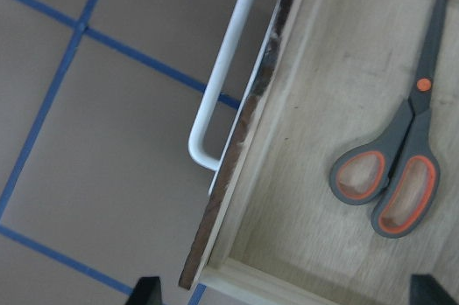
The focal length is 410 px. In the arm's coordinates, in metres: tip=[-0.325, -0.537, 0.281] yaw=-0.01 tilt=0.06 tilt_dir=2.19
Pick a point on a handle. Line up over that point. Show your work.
Handle: at (405, 203)
Going straight down, the gripper lands at: (274, 197)
Error right in the image: about 0.103 m
Error up in the image: about -0.002 m
Image right, in the arm's axes = (cos(yaw), sin(yaw)) = (cos(-0.01), sin(-0.01)) = (1.000, -0.010)
Image up, in the arm's axes = (-sin(yaw), cos(yaw)) = (0.010, 1.000)
Move = error right * image right + error up * image up = 0.103 * (1.000, -0.010) + (-0.002) * (0.010, 1.000) = (0.103, -0.003) m
Target = tip + move = (-0.325, -0.537) + (0.103, -0.003) = (-0.222, -0.540) m
Distance to move = sqrt(0.103^2 + (-0.003)^2) = 0.103 m
Lined up to begin with (within 0.02 m)? 0.103 >= 0.02, so no
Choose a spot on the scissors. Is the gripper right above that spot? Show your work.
Scissors: at (395, 166)
Going straight down, the gripper lands at: (274, 197)
Error right in the image: about 0.095 m
Error up in the image: about 0.027 m
Image right, in the arm's axes = (cos(yaw), sin(yaw)) = (cos(-0.01), sin(-0.01)) = (1.000, -0.010)
Image up, in the arm's axes = (-sin(yaw), cos(yaw)) = (0.010, 1.000)
Move = error right * image right + error up * image up = 0.095 * (1.000, -0.010) + 0.027 * (0.010, 1.000) = (0.095, 0.026) m
Target = tip + move = (-0.325, -0.537) + (0.095, 0.026) = (-0.230, -0.511) m
Distance to move = sqrt(0.095^2 + 0.026^2) = 0.098 m
Lined up (within 0.02 m)? 0.098 >= 0.02, so no
